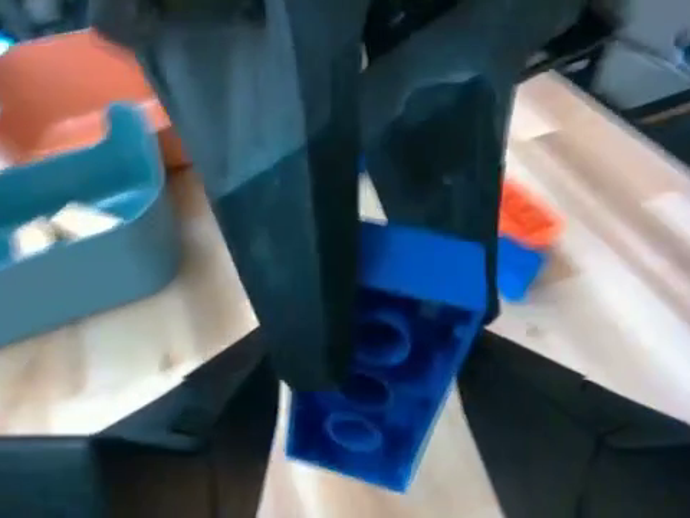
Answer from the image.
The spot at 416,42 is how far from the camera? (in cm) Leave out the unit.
11.7
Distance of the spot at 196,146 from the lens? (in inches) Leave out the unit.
2.9
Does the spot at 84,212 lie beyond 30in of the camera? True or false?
false
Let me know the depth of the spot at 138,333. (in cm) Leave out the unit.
30.8
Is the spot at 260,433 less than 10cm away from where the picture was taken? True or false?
true
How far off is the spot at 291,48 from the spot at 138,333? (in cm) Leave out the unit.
28.9
